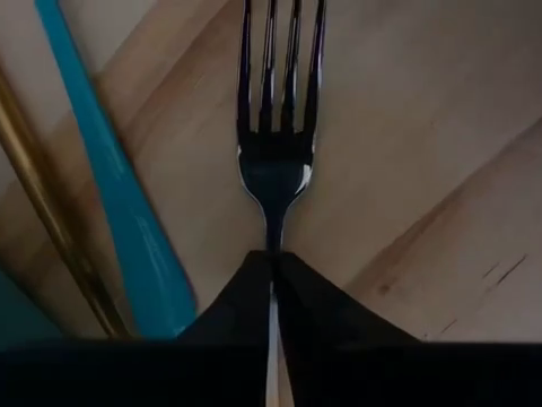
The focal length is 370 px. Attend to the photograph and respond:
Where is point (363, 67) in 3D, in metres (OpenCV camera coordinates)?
(0.023, -0.035, 0.096)

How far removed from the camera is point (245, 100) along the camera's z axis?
97 mm

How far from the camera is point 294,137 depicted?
9.9cm

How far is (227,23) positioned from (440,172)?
2.74 inches

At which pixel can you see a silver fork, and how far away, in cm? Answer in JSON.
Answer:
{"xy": [274, 136], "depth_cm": 9.8}

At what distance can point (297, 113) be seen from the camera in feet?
0.32

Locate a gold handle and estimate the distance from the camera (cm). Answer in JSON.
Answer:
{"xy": [12, 159], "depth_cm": 9.4}

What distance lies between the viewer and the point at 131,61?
0.09 metres

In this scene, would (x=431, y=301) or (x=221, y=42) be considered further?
(x=431, y=301)

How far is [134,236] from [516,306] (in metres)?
0.12

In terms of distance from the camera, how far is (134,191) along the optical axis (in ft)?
0.33

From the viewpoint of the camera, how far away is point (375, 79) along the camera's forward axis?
97 mm

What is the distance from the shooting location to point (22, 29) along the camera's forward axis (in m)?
0.09

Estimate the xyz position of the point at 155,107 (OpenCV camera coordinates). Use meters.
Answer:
(-0.031, -0.026, 0.096)

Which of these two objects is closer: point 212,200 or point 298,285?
point 298,285

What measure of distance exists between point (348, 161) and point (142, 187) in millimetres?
58

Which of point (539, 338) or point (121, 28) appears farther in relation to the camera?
point (539, 338)

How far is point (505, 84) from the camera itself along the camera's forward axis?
0.327 feet

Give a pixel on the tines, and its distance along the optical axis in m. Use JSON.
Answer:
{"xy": [290, 81], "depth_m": 0.096}

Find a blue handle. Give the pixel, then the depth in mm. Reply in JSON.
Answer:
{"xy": [119, 215], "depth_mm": 102}

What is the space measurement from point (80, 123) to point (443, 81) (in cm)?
9.7
